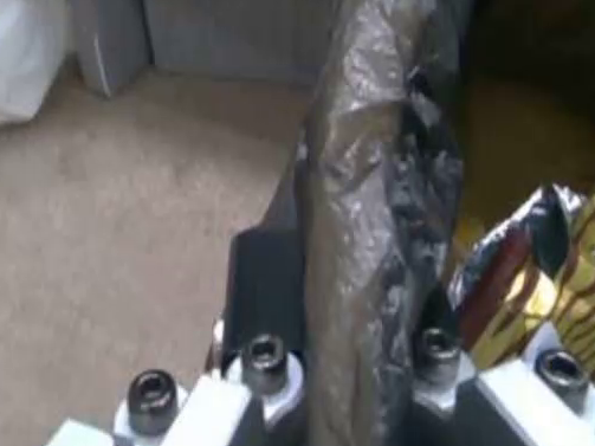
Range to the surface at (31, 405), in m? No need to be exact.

0.60

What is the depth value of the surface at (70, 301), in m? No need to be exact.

0.67

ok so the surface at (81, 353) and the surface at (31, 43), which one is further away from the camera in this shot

surface at (31, 43)

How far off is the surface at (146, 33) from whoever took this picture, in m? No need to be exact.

0.86

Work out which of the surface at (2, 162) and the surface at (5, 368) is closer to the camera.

surface at (5, 368)

